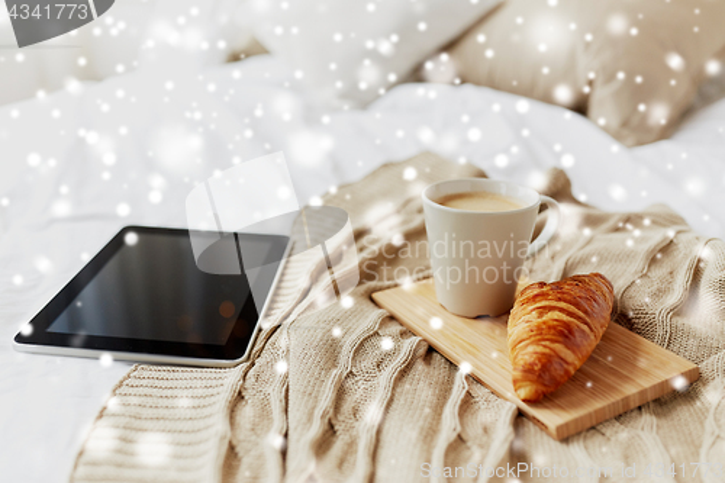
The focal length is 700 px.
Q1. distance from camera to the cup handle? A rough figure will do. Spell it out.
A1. fifty-nine centimetres

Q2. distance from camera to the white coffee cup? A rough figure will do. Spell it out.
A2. fifty-two centimetres

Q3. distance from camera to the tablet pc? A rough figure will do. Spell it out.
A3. fifty-seven centimetres

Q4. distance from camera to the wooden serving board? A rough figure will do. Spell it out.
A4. forty-five centimetres

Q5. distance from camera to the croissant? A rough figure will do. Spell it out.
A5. forty-six centimetres

